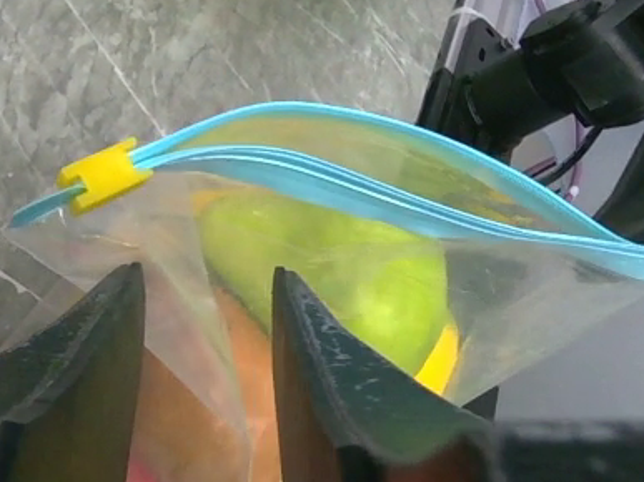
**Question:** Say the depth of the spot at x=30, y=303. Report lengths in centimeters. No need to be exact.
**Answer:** 31 cm

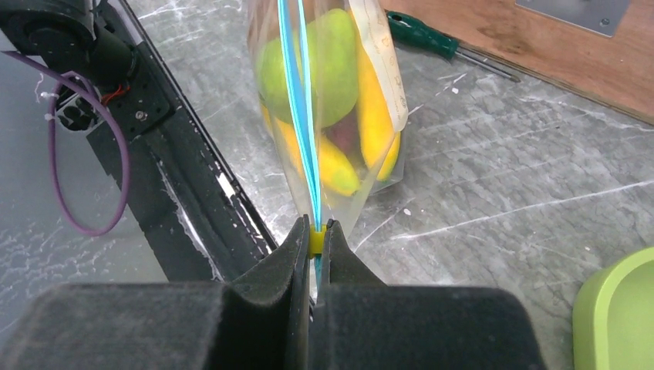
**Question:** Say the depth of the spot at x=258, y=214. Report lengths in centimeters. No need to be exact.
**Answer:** 37 cm

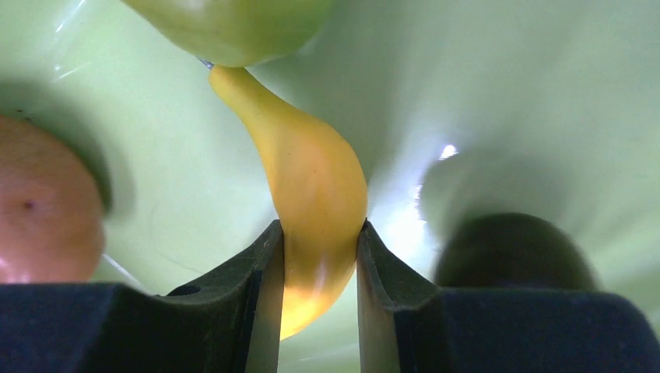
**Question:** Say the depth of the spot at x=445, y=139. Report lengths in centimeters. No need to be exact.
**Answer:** 14 cm

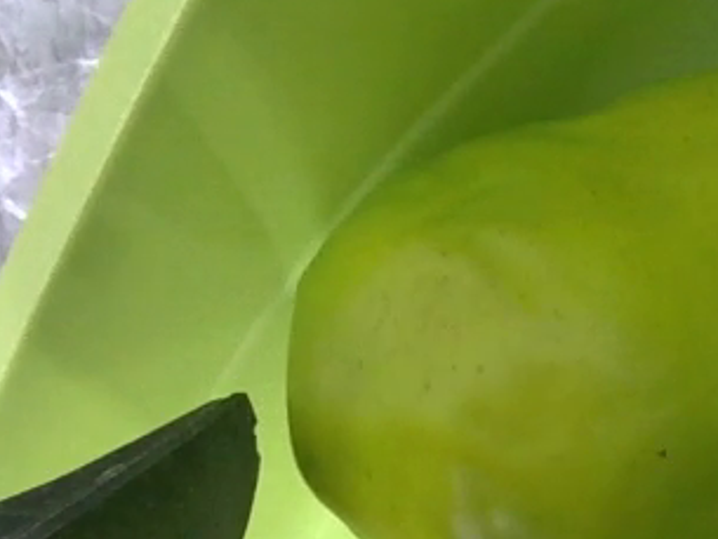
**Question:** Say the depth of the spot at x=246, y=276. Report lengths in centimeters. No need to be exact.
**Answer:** 16 cm

